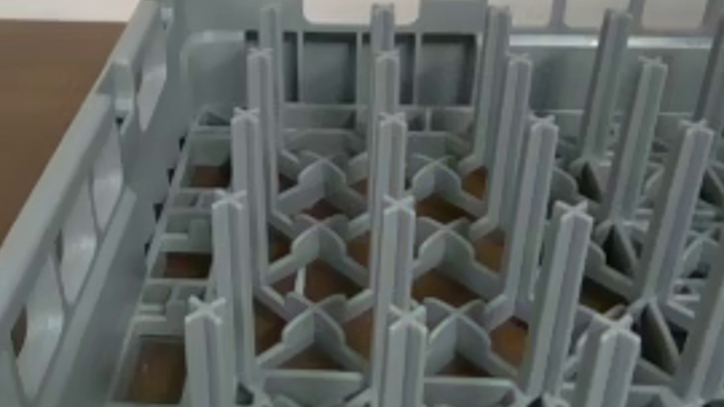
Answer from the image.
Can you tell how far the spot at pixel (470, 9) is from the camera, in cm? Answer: roughly 46.4 cm
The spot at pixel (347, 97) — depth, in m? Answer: roughly 0.494 m
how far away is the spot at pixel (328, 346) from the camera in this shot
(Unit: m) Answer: roughly 0.335 m
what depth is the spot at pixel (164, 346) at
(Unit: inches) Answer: roughly 13.4 in
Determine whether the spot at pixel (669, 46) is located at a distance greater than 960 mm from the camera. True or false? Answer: false
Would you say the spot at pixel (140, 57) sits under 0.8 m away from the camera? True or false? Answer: true
